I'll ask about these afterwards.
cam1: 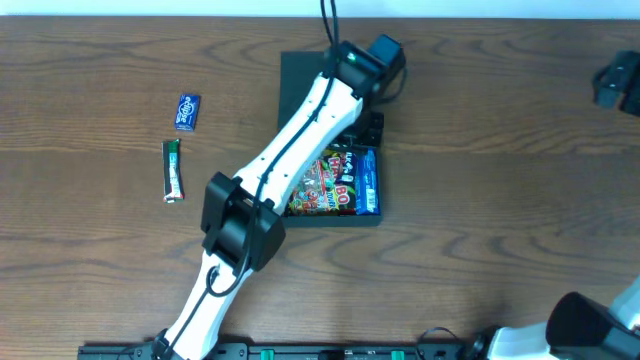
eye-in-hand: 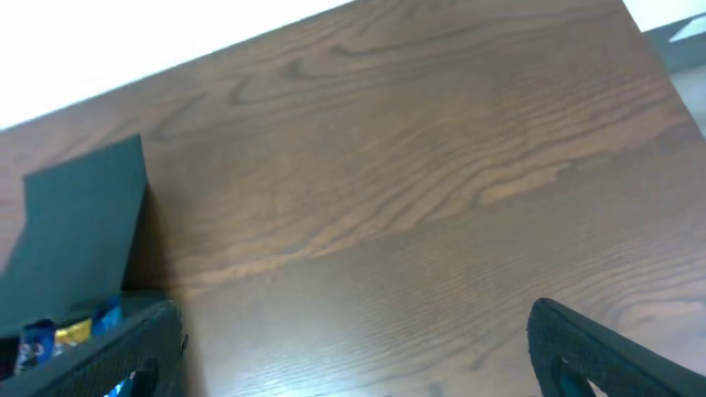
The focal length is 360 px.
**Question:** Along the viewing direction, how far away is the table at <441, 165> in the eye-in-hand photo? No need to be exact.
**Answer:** 18 inches

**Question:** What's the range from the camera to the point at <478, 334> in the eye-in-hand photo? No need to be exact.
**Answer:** 16 inches

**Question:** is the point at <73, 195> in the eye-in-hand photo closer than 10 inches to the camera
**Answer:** No

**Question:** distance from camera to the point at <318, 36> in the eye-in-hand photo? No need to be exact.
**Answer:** 21 inches

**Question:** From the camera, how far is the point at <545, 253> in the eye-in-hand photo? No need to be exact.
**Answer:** 17 inches

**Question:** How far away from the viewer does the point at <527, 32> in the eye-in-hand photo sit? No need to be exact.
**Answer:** 19 inches

